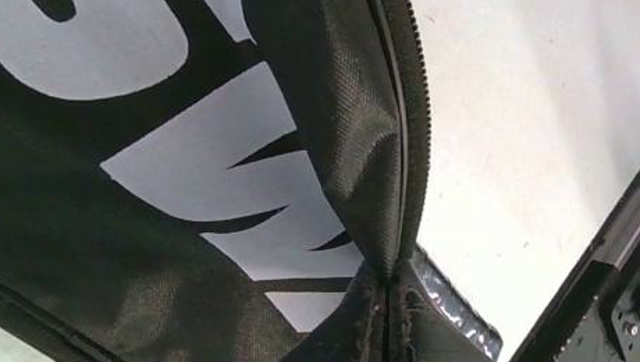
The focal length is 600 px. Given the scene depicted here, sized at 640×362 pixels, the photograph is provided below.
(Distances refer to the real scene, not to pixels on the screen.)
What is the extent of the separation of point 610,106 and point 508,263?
0.446ft

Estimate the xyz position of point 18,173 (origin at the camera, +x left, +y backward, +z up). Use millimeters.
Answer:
(89, -190, 2)

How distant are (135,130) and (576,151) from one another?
278mm

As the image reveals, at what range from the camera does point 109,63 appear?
0.200 m

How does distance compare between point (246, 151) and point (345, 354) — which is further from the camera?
point (246, 151)

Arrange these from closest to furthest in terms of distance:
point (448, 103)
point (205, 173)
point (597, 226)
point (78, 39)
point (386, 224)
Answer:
1. point (386, 224)
2. point (78, 39)
3. point (205, 173)
4. point (448, 103)
5. point (597, 226)

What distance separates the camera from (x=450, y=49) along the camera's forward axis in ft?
0.947

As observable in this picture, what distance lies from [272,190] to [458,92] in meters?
0.116

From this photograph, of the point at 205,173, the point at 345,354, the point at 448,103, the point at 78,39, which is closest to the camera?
the point at 345,354

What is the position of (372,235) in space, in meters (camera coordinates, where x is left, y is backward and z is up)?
(-0.012, -0.132, -0.012)

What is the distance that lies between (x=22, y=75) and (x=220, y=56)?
62 millimetres

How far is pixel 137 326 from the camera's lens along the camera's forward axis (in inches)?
8.56

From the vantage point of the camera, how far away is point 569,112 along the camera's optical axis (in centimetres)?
35.7

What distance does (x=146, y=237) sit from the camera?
21.5cm

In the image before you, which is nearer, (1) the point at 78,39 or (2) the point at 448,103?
(1) the point at 78,39

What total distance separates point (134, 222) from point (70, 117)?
40 millimetres

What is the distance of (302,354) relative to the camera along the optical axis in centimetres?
8.7

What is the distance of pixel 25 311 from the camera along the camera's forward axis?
0.196m

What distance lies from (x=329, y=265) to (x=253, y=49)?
96 millimetres

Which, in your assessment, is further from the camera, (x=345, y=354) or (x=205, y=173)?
(x=205, y=173)

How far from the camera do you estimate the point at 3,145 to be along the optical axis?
0.614 ft

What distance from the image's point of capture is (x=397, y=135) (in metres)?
0.134

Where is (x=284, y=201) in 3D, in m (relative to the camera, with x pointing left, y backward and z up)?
(0.013, -0.244, -0.008)
